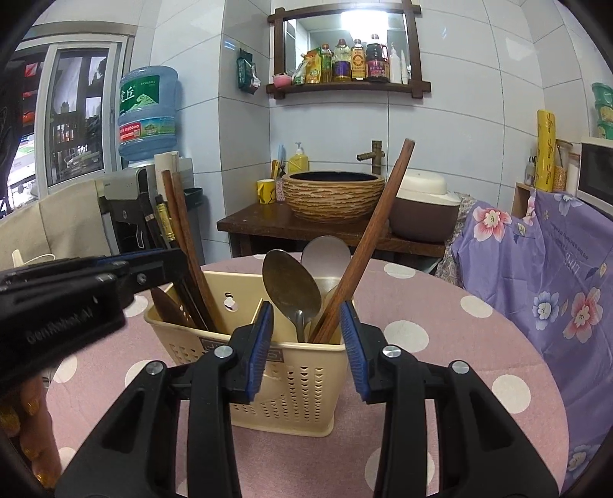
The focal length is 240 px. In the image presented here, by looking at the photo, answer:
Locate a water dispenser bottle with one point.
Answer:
(148,111)

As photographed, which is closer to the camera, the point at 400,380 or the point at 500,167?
the point at 400,380

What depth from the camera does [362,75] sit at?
78.3 centimetres

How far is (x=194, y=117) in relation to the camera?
30.13 inches

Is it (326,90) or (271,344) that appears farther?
(326,90)

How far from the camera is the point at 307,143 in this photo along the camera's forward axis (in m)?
1.067

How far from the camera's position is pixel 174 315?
139 mm

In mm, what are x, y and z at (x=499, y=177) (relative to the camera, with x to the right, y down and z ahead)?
(915, -335, 807)

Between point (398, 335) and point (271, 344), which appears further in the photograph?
point (398, 335)

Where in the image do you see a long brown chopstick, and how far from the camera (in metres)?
[376, 226], 0.152 metres

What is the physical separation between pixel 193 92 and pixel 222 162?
0.347m

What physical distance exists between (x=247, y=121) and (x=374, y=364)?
1.067m

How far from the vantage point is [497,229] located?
51.0 centimetres

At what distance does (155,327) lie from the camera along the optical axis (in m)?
0.128

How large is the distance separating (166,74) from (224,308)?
3.078 feet

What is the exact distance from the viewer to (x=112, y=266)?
0.071 metres

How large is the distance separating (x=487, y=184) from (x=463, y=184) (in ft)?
0.431

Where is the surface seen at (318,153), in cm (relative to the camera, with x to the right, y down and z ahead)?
(5.8, -45.2, 107.0)

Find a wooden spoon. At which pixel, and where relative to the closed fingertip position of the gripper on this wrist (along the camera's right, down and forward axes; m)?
(169, 307), offset (-0.095, 0.004, 0.008)

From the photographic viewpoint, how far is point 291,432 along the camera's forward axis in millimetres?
182
